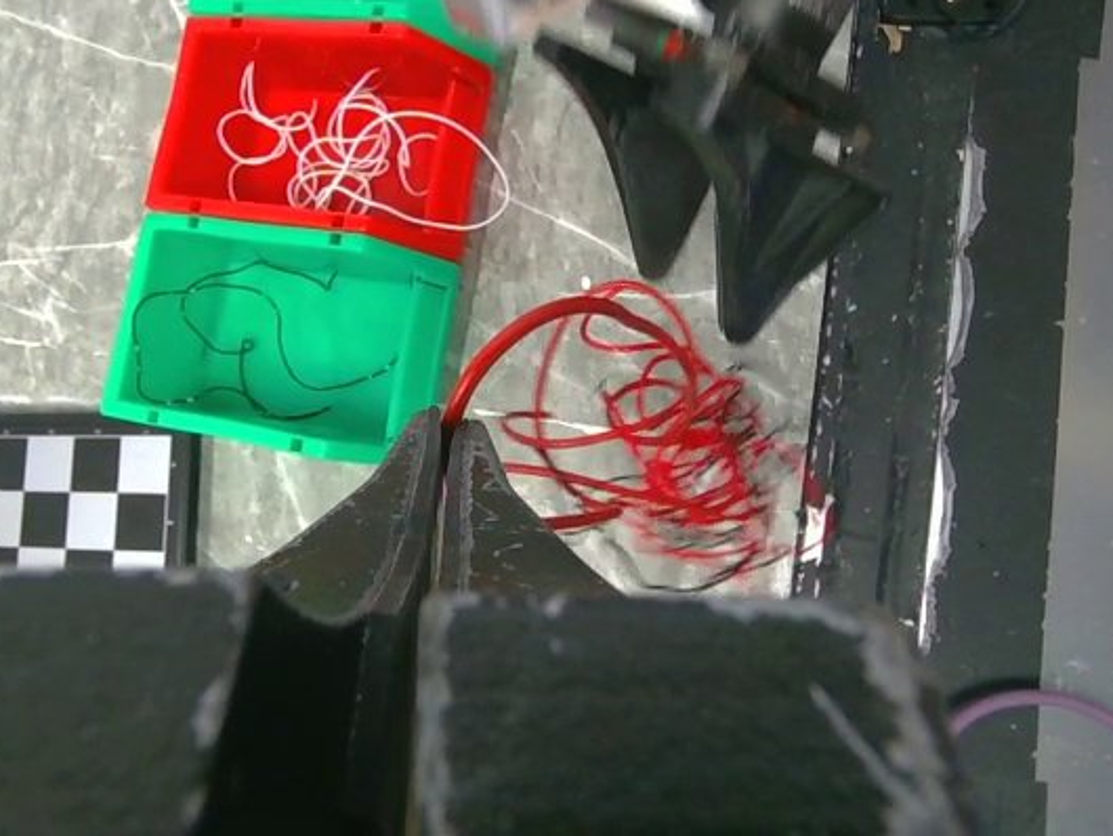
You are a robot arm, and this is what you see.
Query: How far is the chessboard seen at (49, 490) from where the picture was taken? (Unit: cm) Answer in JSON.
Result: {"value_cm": 52.9}
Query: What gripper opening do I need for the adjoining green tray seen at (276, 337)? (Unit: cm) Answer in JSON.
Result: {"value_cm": 11.8}
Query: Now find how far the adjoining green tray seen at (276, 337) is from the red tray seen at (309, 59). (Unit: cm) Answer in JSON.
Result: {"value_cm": 17.3}
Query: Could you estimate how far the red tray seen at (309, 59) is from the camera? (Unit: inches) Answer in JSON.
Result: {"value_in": 19.6}
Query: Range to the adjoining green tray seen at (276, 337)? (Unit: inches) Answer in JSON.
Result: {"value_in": 20.8}
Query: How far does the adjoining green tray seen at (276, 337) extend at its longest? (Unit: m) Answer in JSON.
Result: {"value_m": 0.183}
